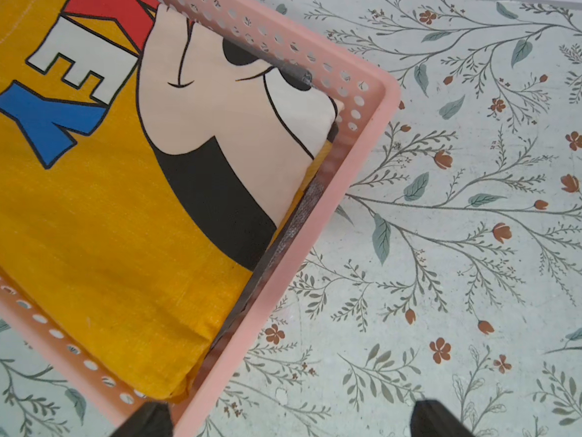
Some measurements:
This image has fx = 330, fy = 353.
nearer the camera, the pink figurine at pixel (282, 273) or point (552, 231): no pink figurine in this image
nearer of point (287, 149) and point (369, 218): point (287, 149)
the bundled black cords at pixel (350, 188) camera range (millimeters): not visible
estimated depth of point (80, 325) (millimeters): 191
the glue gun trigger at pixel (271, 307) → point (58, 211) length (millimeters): not in this picture
